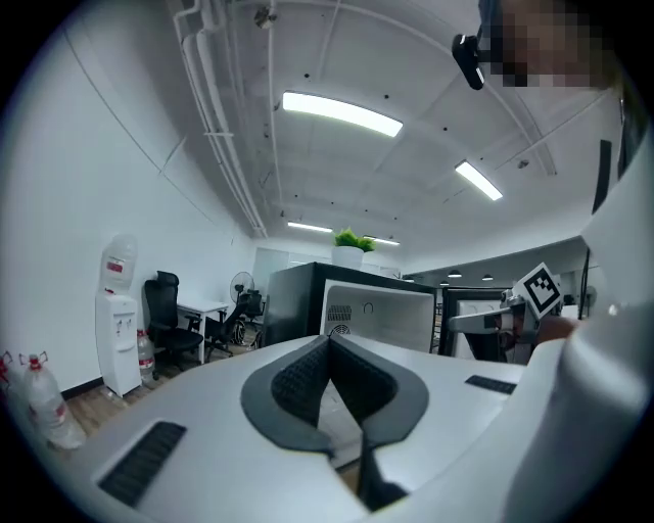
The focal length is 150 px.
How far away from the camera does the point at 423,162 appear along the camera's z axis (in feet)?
7.54

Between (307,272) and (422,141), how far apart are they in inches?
119.13

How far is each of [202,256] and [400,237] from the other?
554.1cm

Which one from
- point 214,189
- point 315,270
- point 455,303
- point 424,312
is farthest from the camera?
point 214,189

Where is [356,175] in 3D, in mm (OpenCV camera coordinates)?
(613, -1830, 3031)

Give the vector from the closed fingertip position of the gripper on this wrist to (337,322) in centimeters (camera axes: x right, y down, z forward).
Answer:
(2.3, 13.7, 34.0)

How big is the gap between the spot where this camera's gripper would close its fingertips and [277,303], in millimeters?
278

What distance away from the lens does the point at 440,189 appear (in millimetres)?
2751

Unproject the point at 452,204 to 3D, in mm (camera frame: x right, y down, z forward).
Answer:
(2966, -1320, 2959)

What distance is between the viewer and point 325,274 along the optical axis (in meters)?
0.21

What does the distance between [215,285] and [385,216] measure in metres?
4.72

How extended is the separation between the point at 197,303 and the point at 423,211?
5.26 metres

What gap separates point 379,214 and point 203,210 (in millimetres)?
4202

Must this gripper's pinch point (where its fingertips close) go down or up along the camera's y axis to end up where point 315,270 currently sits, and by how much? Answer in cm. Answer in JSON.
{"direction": "up", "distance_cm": 3.9}

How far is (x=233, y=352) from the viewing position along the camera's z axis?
2.04 meters

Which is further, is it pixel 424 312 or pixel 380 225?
pixel 380 225

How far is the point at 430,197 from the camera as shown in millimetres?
3088

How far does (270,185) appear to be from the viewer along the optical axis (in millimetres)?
3484

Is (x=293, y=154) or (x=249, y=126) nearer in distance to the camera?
(x=249, y=126)

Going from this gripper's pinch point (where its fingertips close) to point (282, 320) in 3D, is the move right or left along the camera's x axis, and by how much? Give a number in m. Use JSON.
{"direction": "left", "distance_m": 0.100}

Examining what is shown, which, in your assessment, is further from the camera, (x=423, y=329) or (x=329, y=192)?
(x=329, y=192)

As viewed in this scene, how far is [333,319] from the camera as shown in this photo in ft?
1.46

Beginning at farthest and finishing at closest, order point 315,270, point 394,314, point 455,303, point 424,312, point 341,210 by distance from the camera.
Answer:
point 341,210 > point 394,314 > point 424,312 > point 455,303 > point 315,270

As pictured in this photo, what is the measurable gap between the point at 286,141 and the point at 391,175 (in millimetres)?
2168

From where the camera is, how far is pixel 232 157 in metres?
1.73

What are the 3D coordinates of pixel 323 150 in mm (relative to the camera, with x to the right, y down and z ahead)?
(-78, -2060, 2531)

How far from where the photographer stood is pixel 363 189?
3408 mm
